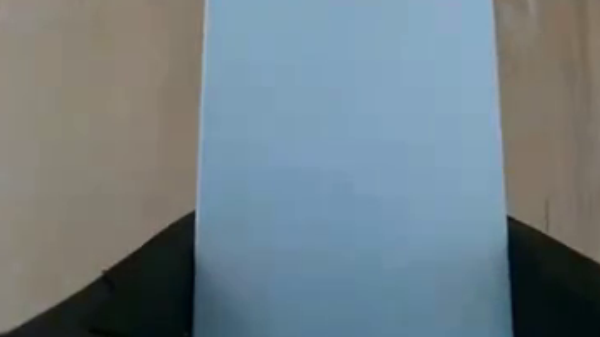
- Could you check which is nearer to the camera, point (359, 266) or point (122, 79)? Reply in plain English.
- Of point (359, 266) and point (122, 79), nearest the camera position is point (359, 266).
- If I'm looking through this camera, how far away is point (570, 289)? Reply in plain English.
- From the viewpoint of this photo, point (570, 289) is 0.076 meters away.
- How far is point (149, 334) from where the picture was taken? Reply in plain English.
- Seen from the camera, point (149, 334) lies at a depth of 0.070 meters.
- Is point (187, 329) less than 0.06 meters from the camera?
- no
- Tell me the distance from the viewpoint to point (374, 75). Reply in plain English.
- Looking through the camera, point (374, 75) is about 0.094 meters away.
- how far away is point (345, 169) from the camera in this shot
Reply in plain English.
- Looking through the camera, point (345, 169) is about 0.091 meters away.
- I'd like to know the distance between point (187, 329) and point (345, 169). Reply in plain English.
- A string stretched from point (187, 329) to point (345, 169) would measure 0.035 meters.
